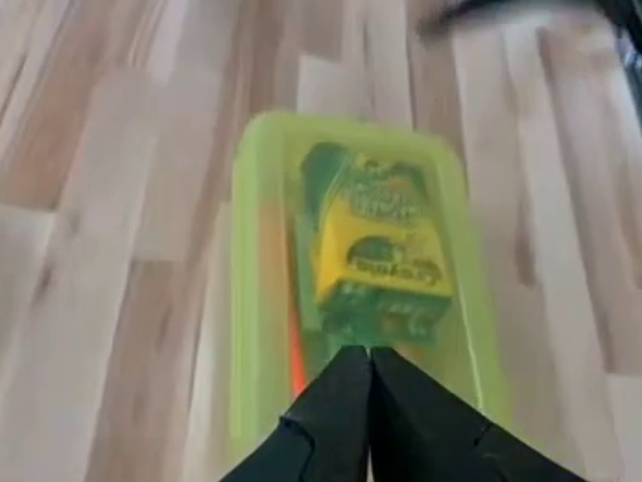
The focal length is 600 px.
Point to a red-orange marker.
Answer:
[294, 346]

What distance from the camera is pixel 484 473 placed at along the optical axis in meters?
0.061

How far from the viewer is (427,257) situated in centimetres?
34.3

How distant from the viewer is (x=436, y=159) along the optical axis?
37.5cm

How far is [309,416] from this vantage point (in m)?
0.075

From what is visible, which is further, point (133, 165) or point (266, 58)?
point (266, 58)

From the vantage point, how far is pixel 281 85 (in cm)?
45.0

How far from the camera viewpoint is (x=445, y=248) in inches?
13.75

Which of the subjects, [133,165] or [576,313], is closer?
[133,165]

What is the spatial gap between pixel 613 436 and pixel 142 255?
0.320 m

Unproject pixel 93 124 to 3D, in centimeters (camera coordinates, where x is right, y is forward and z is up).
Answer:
(-14.5, 38.3, 7.3)

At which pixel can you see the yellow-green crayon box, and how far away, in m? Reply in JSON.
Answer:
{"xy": [373, 252], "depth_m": 0.333}

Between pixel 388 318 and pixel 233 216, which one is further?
pixel 233 216

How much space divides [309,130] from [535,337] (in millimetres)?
206

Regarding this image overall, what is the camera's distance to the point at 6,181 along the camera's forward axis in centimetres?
34.5

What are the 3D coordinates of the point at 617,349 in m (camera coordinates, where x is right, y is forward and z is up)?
(0.210, 0.417, -0.077)

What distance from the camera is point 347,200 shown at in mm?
348

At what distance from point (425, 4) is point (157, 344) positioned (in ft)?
1.324

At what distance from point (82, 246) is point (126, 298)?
40 mm
